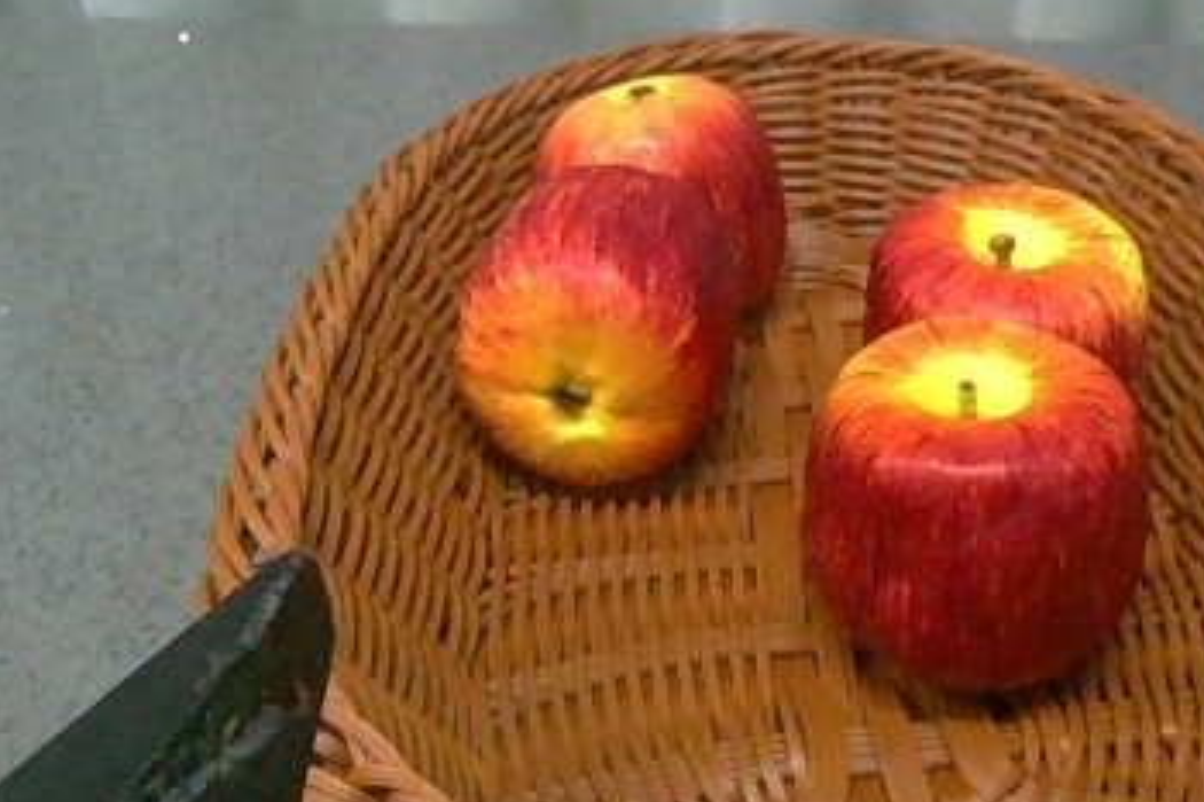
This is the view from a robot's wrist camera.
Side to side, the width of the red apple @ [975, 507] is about 2.5 inches.
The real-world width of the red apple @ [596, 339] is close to 2.5 inches.
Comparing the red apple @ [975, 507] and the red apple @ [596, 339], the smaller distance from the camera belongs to the red apple @ [975, 507].
